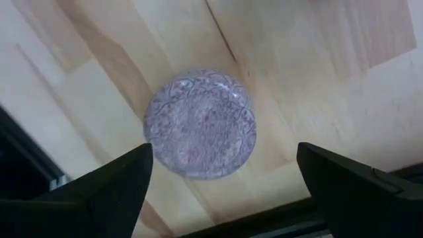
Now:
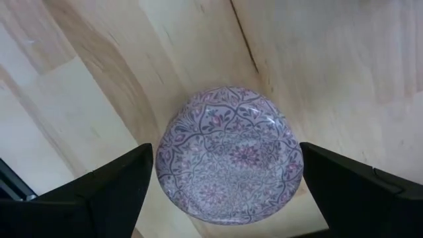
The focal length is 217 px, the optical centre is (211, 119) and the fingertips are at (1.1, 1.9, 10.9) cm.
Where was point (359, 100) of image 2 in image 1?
[322, 80]
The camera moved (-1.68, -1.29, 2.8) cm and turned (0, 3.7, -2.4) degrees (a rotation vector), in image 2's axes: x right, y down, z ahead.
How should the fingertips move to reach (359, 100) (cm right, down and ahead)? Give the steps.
Same point in image 1: (322, 80)
Lens distortion: small
With the camera's turn undone = (322, 80) rotated by (0, -3.7, 2.4) degrees = (306, 85)
Shift in x = 306 - 359 = -53 px
Pixels from centre = 306 - 211 = 95 px
Depth = (focal length × move right - pixels from centre × move ahead) / shift = (217 × (-1.68) - 95 × 2.8) / (-53) = (-364.56 - 266) / (-53) = -630.56 / (-53) = 11.9 cm
Right of the camera = (x - centre x) × depth / focal length = (359 - 211) × 11.9 / 217 = 8.1 cm
Down from the camera = (y - centre y) × depth / focal length = (100 - 119) × 11.9 / 217 = -1.0 cm
From the fingertips = (right, down, depth) - fingertips = (8.1, -1.0, 11.9) - (1.1, 1.9, 10.9) = (7.0, -2.9, 1.0) cm
Between the fingers? no
